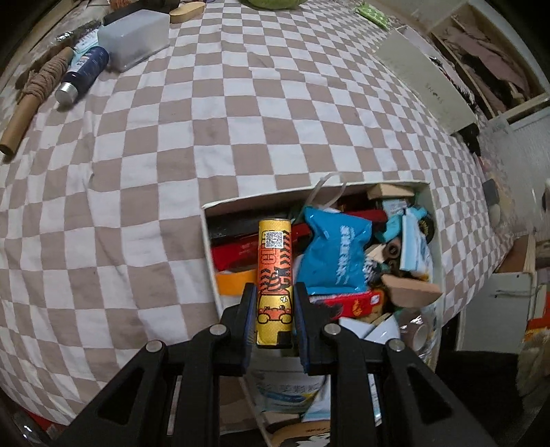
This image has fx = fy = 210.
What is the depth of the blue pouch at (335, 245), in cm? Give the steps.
True size ≈ 6.5 cm
Edges: (330, 294), (339, 212)
Apparent size = sqrt((339 - 330)^2 + (294 - 212)^2) = 82 px
Distance from the camera = focal length * true size / apparent size = 210 * 6.5 / 82 = 16.6 cm
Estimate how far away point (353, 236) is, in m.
0.160
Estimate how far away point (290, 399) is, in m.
0.144
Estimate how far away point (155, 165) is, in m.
0.177
